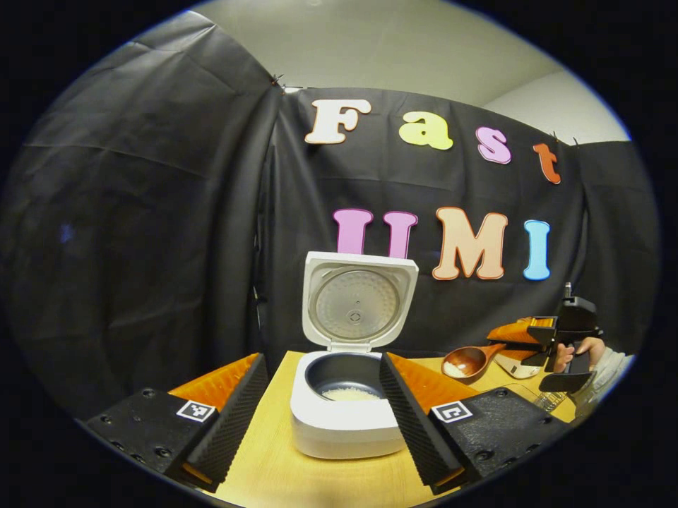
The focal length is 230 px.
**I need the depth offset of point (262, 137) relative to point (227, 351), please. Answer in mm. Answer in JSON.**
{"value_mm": 102}

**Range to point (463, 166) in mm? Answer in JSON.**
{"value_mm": 748}

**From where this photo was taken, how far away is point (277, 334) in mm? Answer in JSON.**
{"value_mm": 810}

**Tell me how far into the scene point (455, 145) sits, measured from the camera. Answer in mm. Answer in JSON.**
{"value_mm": 753}

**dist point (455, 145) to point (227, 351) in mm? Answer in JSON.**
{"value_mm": 1247}

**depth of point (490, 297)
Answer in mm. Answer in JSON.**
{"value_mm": 756}

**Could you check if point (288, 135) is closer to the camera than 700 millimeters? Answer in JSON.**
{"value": false}

